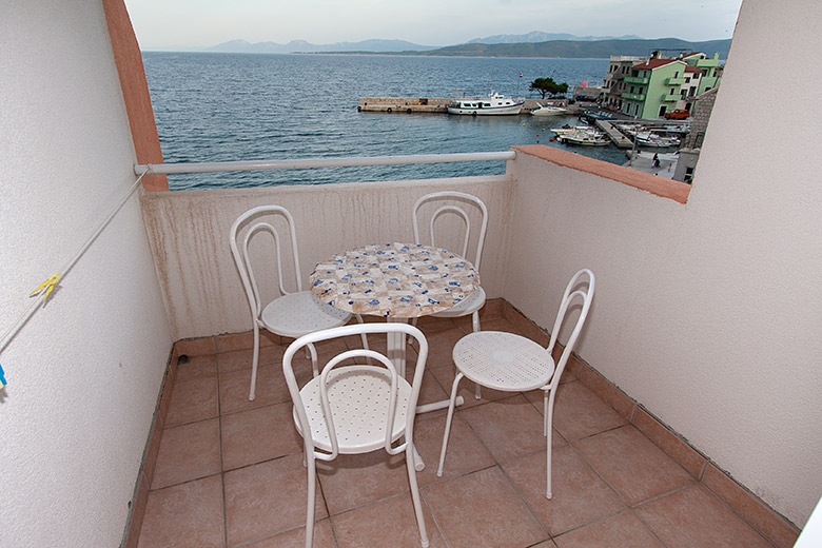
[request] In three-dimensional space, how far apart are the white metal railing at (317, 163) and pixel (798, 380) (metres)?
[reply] 2.54
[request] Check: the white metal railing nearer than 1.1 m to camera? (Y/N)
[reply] N
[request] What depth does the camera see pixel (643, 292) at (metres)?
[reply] 2.41
